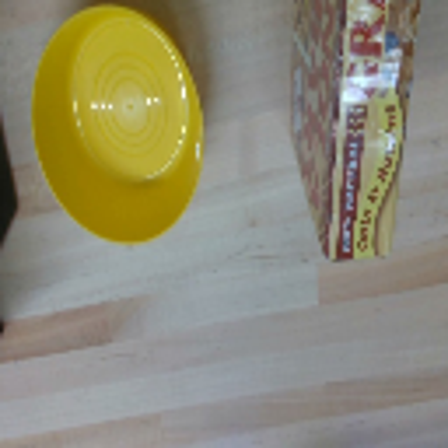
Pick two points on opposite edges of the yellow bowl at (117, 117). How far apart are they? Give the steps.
Physical size ≈ 12.5 cm
Edge pixels: (33, 126), (201, 126)
Apparent size = 201 - 33 = 168 px
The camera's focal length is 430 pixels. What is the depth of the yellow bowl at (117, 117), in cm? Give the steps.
Depth = focal length · physical size / apparent size = 430 · 12.5 / 168 = 32.0 cm
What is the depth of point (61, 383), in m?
0.43
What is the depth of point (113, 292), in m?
0.40
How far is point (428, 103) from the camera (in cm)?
33.6
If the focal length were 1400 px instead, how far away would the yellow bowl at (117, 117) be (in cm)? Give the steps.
Depth = focal length · physical size / apparent size = 1400 · 12.5 / 168 = 104.2 cm
